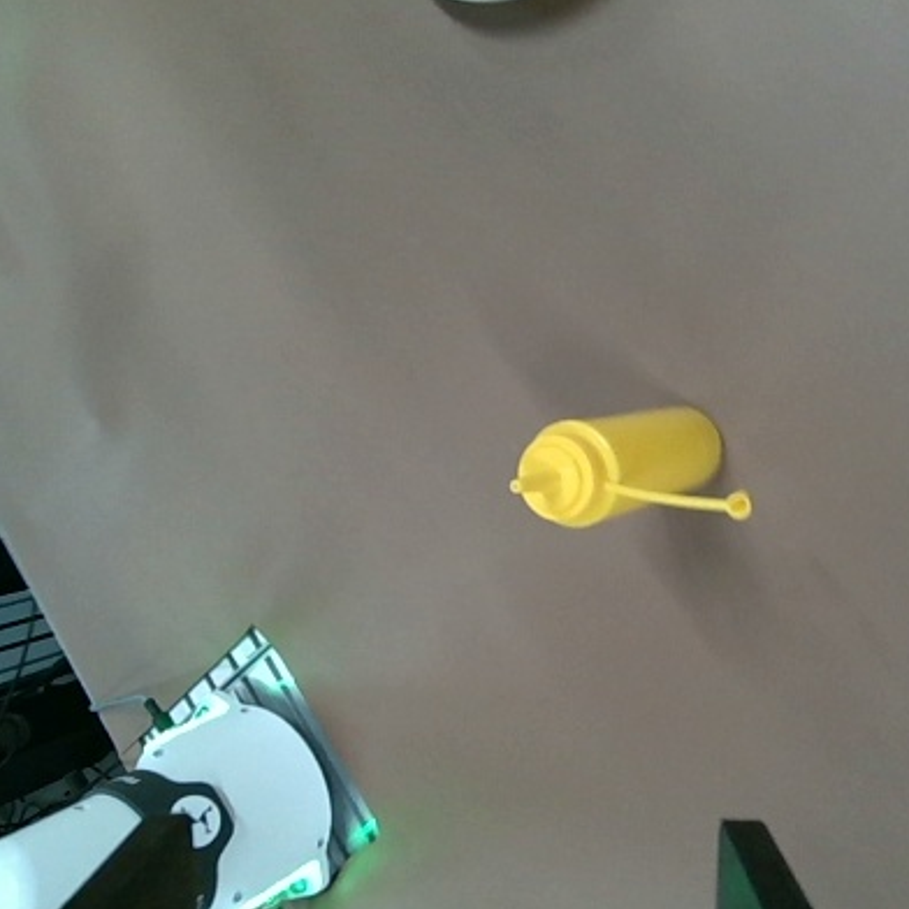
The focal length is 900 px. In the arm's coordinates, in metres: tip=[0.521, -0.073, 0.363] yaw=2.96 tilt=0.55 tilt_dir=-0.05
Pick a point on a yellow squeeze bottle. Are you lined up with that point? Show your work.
Yellow squeeze bottle: pixel (587, 474)
Going straight down, the gripper lands at: (858, 515)
Gap right in the image ≈ -0.084 m
Gap up in the image ≈ 0.035 m
Image right, in the arm's axes = (cos(yaw), sin(yaw)) = (cos(2.96), sin(2.96)) = (-0.984, 0.181)
Image up, in the arm's axes = (-sin(yaw), cos(yaw)) = (-0.181, -0.984)
Move = gap right × image right + gap up × image up = -0.084 × (-0.984, 0.181) + 0.035 × (-0.181, -0.984) = (0.076, -0.050) m
Target = tip + move = (0.521, -0.073) + (0.076, -0.050) = (0.597, -0.123) m
Distance to move = √(0.076² + (-0.050)²) = 0.091 m
Lined up (within 0.02 m)? 0.091 ≥ 0.02, so no
